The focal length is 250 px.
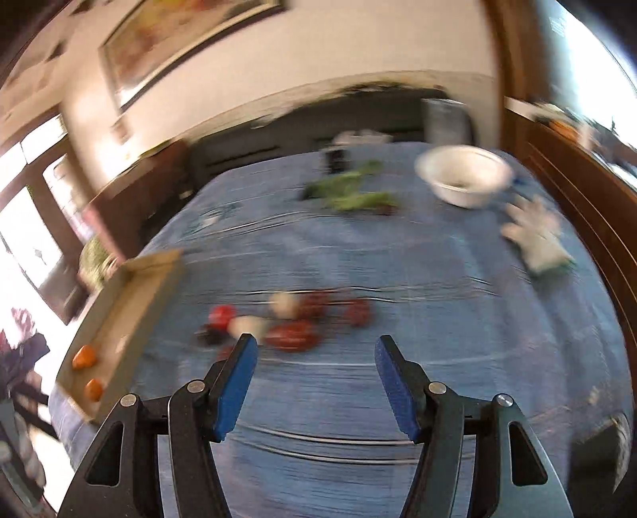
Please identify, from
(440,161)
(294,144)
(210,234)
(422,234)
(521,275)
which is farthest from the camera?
(294,144)

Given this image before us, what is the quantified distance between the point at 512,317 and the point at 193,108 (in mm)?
2143

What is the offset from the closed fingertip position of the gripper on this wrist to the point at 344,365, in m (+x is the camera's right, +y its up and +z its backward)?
(0.025, -0.043, -0.075)

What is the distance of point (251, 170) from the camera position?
670 millimetres

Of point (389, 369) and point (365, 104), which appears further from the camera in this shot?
point (365, 104)

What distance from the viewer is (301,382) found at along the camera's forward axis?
0.659 ft

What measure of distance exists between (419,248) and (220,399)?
0.275 m

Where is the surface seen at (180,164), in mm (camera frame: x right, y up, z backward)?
(-1014, 832, -1509)

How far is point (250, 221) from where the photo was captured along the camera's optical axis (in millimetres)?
435

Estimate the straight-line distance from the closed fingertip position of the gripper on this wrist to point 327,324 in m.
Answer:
0.112

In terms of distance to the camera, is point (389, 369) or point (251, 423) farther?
point (251, 423)

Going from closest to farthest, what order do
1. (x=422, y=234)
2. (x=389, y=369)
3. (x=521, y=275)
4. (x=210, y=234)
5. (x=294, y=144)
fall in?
(x=389, y=369), (x=521, y=275), (x=422, y=234), (x=210, y=234), (x=294, y=144)

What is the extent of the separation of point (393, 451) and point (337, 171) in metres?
0.504

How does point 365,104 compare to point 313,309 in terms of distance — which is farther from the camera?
point 365,104

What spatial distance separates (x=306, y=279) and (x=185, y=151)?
1864 mm

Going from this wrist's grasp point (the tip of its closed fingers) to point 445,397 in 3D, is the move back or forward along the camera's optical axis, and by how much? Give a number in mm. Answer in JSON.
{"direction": "back", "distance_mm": 64}

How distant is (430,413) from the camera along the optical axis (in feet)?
0.205

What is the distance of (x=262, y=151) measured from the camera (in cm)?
132.6

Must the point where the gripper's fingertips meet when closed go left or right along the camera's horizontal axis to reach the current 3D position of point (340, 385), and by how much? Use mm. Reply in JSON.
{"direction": "right", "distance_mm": 21}

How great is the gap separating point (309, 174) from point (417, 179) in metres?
0.248

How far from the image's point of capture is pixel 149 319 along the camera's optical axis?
27.4 cm

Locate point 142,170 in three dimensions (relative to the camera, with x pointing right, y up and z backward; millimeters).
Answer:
(-1181, 715, -1258)

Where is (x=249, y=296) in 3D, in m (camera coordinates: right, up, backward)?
(-0.082, -0.027, -0.296)

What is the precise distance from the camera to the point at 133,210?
124.9 cm

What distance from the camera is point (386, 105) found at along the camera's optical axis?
100.8cm

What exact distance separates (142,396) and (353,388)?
0.815ft

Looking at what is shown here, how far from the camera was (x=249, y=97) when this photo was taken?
1.299 metres
